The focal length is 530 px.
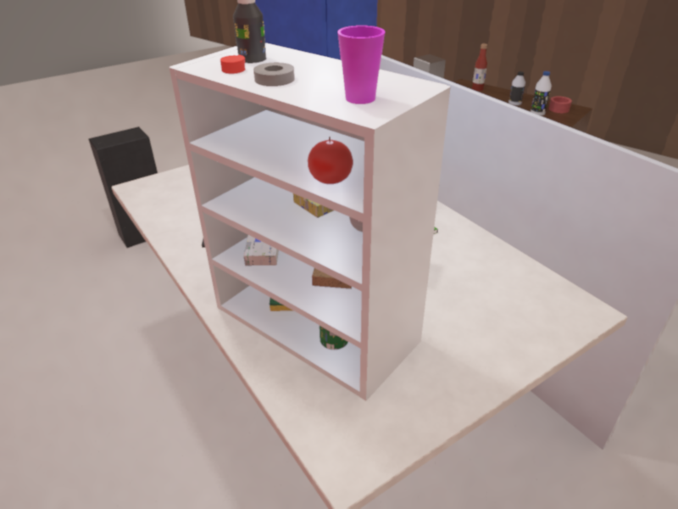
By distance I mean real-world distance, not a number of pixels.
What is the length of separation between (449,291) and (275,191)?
1.702 feet

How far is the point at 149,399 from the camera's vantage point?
2010mm

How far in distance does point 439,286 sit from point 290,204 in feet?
1.57

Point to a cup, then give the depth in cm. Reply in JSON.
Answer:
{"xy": [360, 62], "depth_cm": 75.8}

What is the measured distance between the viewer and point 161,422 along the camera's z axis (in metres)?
1.93

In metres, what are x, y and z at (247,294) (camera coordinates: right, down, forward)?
(-0.229, 0.101, 1.323)

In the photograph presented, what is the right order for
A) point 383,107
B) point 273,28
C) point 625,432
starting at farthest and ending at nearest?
point 625,432 > point 273,28 > point 383,107

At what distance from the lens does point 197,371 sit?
212.1cm

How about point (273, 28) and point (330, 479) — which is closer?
point (330, 479)

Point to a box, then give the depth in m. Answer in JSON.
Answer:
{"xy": [259, 253], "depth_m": 1.175}

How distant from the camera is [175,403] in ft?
6.55

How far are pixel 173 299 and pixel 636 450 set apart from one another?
196.8 cm

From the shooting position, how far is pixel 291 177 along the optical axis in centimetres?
91.7

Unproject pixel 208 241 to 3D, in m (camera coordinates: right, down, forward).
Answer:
(-0.290, -0.029, 1.178)

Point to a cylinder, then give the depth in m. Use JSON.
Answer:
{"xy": [232, 64], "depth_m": 0.913}

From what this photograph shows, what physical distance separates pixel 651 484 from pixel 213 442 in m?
1.47

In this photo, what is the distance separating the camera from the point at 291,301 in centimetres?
108.7

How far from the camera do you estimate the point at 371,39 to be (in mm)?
739

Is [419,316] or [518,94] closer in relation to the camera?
[419,316]

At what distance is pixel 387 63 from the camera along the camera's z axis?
80.83 inches
